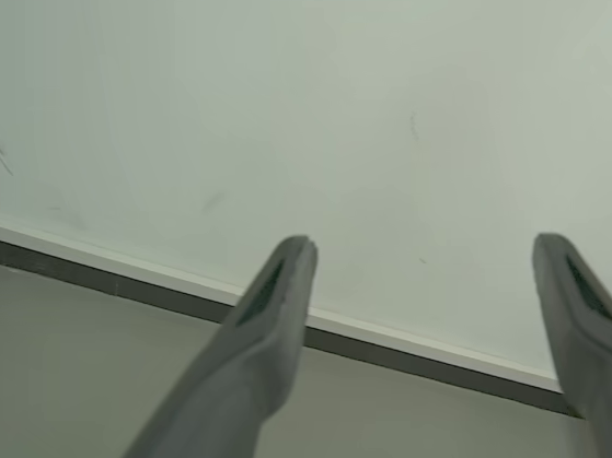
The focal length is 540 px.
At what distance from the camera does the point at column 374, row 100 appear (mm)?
594 mm

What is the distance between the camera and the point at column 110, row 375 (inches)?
27.8 in

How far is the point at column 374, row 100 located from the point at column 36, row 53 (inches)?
14.9 in

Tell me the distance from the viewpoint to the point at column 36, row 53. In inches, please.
25.3 in

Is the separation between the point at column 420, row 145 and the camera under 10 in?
no

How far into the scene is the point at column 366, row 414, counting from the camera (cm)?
72.8 cm

